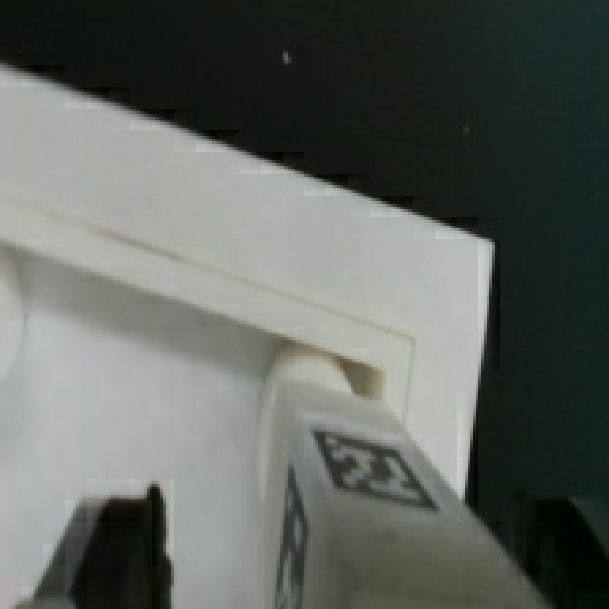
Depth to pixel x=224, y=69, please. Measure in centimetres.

14.6 centimetres

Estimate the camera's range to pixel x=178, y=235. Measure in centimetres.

12.1 centimetres

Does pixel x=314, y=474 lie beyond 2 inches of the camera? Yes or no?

Yes

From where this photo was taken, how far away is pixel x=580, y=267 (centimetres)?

15.7 centimetres

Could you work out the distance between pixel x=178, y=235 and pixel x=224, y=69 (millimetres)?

43 millimetres

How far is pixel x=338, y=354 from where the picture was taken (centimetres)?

13.3 centimetres

